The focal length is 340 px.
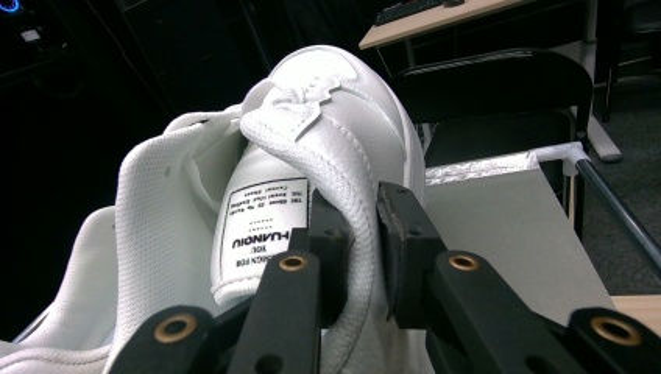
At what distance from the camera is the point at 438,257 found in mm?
72

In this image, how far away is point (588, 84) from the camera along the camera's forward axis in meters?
0.661

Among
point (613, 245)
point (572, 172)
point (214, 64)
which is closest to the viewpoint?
point (572, 172)

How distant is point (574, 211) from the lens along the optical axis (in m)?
0.300

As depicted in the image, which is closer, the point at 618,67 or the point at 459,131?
the point at 459,131

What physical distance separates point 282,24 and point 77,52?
94.8 centimetres

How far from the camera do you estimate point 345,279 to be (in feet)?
0.262

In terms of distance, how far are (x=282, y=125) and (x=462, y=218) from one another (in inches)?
7.45

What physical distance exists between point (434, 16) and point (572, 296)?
139.7cm

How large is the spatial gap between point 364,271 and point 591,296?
0.523ft

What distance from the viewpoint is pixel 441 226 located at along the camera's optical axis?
0.251 metres

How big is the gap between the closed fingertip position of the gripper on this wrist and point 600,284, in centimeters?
15.6

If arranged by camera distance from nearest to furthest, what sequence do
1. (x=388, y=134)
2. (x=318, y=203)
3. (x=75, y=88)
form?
(x=318, y=203) < (x=388, y=134) < (x=75, y=88)

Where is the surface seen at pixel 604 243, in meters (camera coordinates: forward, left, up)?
(1.100, -0.897, -0.187)

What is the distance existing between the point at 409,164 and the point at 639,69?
230.9 cm

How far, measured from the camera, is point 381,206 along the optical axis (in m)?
0.095

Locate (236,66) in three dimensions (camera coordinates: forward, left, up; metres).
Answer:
(1.529, 0.424, 0.546)

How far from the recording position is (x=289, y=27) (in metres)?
1.778

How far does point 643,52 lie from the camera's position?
5.642 feet

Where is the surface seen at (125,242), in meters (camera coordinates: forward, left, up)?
(0.091, 0.055, -0.015)

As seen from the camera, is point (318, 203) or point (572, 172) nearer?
point (318, 203)

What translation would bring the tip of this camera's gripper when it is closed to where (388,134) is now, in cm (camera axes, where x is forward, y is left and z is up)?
(4.5, -1.8, 3.1)

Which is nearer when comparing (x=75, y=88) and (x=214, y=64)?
(x=75, y=88)

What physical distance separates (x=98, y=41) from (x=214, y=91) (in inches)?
17.87

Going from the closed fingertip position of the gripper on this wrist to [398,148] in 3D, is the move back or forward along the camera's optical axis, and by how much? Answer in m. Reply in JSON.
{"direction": "forward", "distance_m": 0.050}

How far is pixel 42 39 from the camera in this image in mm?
1122

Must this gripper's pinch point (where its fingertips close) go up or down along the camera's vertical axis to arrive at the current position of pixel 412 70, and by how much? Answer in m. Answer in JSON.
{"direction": "up", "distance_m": 0.261}
